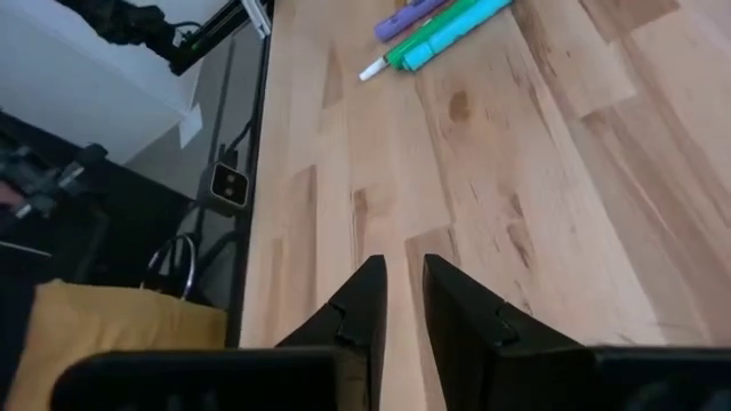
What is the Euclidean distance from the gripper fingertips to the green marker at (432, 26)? About 30.5 cm from the green marker at (432, 26).
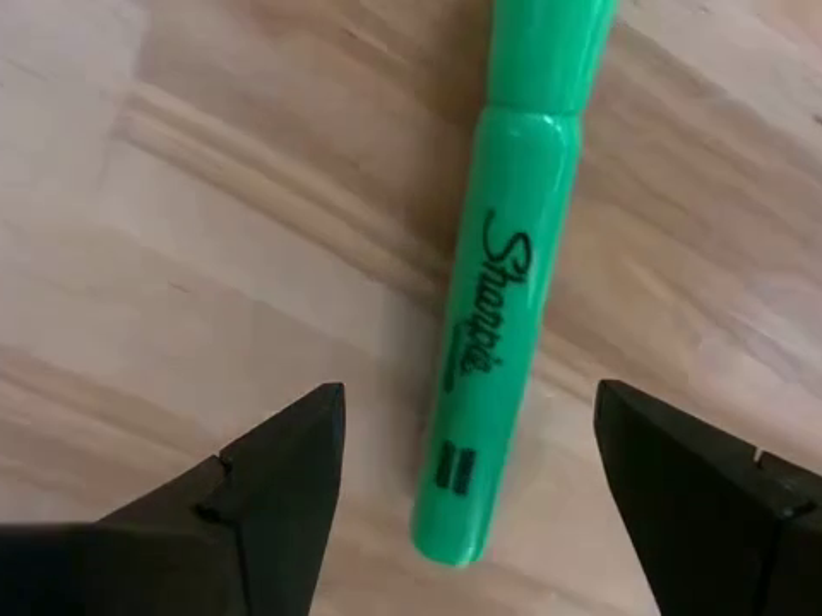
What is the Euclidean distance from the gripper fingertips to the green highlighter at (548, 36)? About 6.5 cm from the green highlighter at (548, 36).
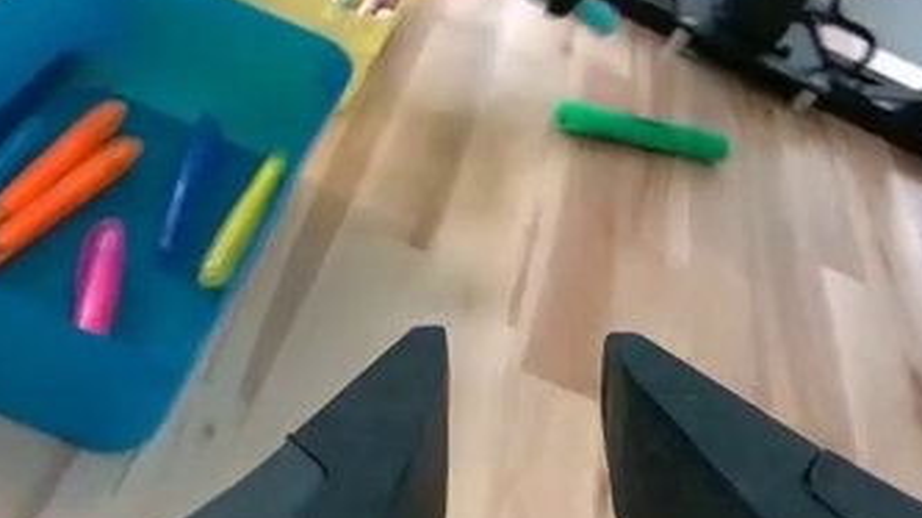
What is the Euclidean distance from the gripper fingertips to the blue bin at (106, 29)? About 34.0 cm from the blue bin at (106, 29).
